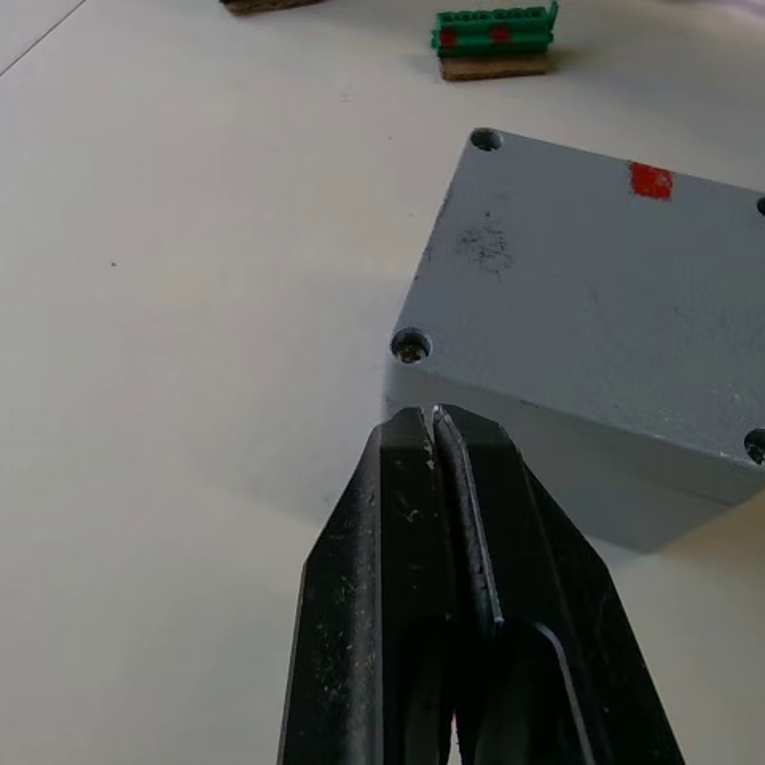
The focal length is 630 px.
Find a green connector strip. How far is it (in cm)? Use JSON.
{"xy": [506, 31], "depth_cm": 23.9}
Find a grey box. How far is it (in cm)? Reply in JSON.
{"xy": [601, 302], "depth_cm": 12.7}
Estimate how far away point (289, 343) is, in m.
0.188
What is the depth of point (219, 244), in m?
0.206
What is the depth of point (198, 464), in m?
0.169
